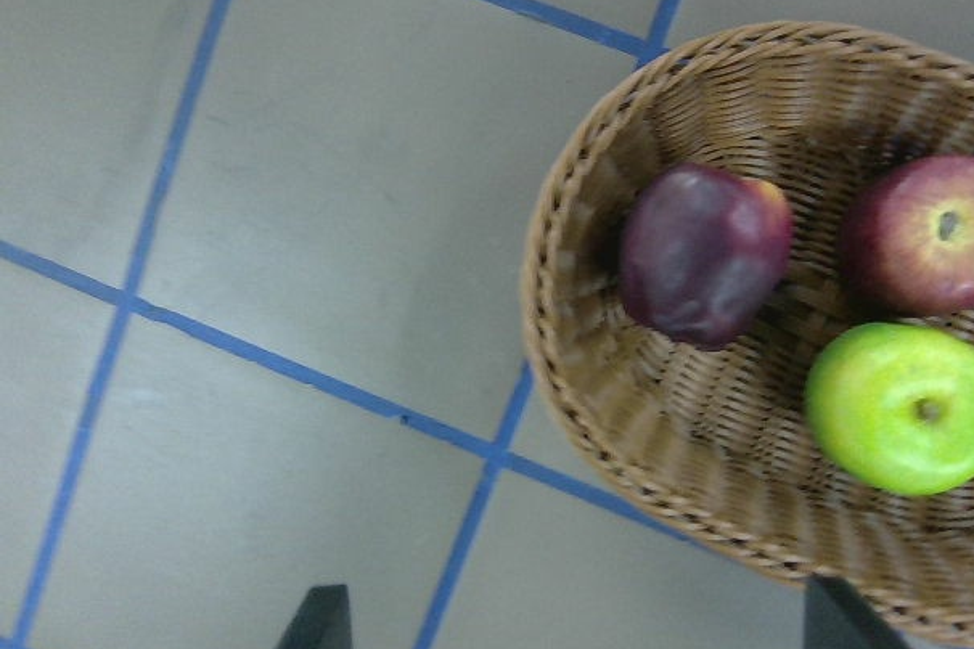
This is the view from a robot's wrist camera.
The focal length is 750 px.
- the red apple at (934, 240) z distance from camera (millimetres): 315
- the red apple at (934, 240) lateral offset from the jaws (millimetres; count right as positive): 163
- hand-cam up/down offset from the tool axis to the red apple at (934, 240) (millimetres; count down as positive): -78
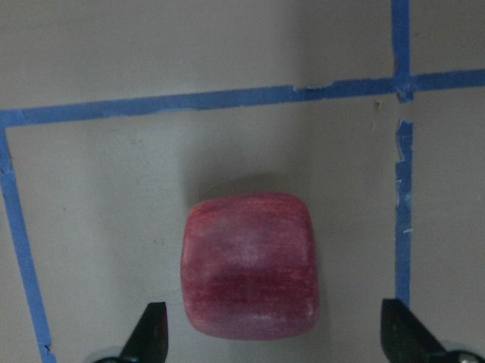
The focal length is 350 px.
- the red apple at (248, 266) z distance from camera (millimetres): 160
- the red apple at (248, 266) lateral offset from the jaws (millimetres; use signs: + is right): -11
- hand-cam up/down offset from the tool axis to the red apple at (248, 266) (millimetres; count down as positive): -19
